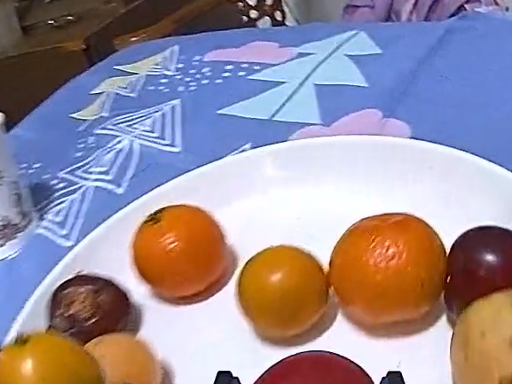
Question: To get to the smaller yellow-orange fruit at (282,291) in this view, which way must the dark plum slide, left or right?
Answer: left

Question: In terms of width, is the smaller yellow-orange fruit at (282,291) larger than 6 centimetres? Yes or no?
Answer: No

